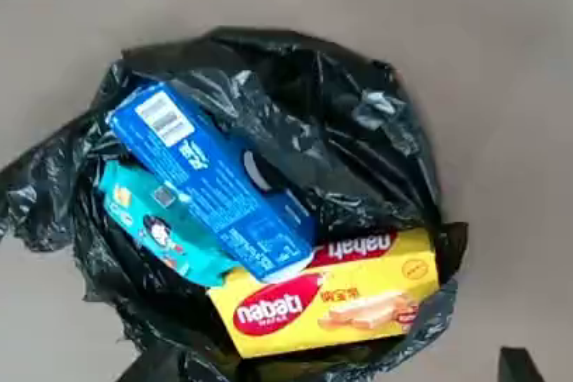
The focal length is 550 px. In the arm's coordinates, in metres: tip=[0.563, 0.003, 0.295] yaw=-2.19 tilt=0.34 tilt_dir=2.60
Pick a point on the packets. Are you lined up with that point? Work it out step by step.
Packets: pixel (327, 295)
Going straight down, the gripper lands at: (353, 84)
Error right in the picture: about -0.028 m
Error up in the picture: about -0.195 m
Picture right, in the arm's axes = (cos(yaw), sin(yaw)) = (cos(-2.19), sin(-2.19)) = (-0.580, -0.814)
Picture up, in the arm's axes = (-sin(yaw), cos(yaw)) = (0.814, -0.580)
Move = error right * picture right + error up * picture up = -0.028 * (-0.580, -0.814) + (-0.195) * (0.814, -0.580) = (-0.142, 0.136) m
Target = tip + move = (0.563, 0.003) + (-0.142, 0.136) = (0.421, 0.139) m
Length of the move = sqrt((-0.142)^2 + 0.136^2) = 0.197 m
Lined up (within 0.02 m)? 0.197 >= 0.02, so no
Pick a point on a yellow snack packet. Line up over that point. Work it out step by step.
Yellow snack packet: pixel (356, 305)
Going straight down, the gripper lands at: (353, 84)
Error right in the picture: about -0.004 m
Error up in the picture: about -0.205 m
Picture right, in the arm's axes = (cos(yaw), sin(yaw)) = (cos(-2.19), sin(-2.19)) = (-0.580, -0.814)
Picture up, in the arm's axes = (-sin(yaw), cos(yaw)) = (0.814, -0.580)
Move = error right * picture right + error up * picture up = -0.004 * (-0.580, -0.814) + (-0.205) * (0.814, -0.580) = (-0.165, 0.122) m
Target = tip + move = (0.563, 0.003) + (-0.165, 0.122) = (0.398, 0.125) m
Length of the move = sqrt((-0.165)^2 + 0.122^2) = 0.205 m
Lined up to begin with (within 0.02 m)? 0.205 >= 0.02, so no
